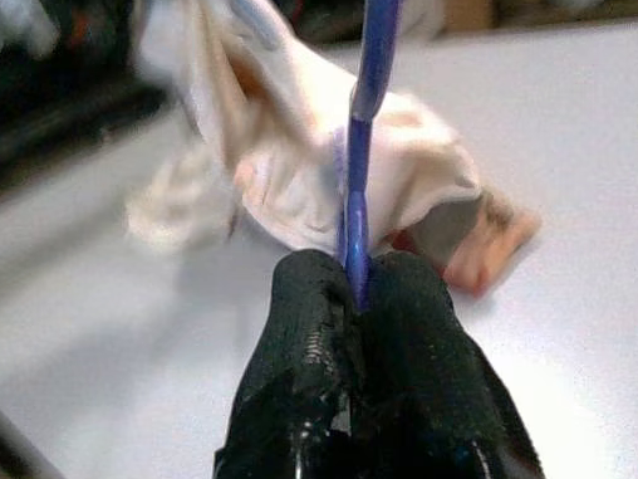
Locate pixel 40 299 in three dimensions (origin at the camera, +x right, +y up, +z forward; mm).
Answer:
(-231, -50, 421)

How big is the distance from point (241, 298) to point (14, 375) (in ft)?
0.532

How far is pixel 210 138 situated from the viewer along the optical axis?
0.268 meters

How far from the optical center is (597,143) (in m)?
0.392

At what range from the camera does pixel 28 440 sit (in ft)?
0.967

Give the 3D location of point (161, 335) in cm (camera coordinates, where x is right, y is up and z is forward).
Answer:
(-10.6, -6.4, 34.3)

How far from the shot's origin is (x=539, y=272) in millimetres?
294

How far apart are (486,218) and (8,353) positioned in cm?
34.8

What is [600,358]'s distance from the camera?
239 mm

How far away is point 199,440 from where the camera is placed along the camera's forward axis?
266 mm

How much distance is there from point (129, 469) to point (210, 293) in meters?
0.132

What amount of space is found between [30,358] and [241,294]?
156mm

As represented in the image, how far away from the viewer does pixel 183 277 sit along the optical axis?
0.394 metres

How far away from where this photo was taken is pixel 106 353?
1.120 ft

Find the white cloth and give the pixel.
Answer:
(289,164)

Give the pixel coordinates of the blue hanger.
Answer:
(369, 74)

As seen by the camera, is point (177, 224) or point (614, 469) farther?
point (177, 224)

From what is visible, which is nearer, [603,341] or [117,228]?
[603,341]
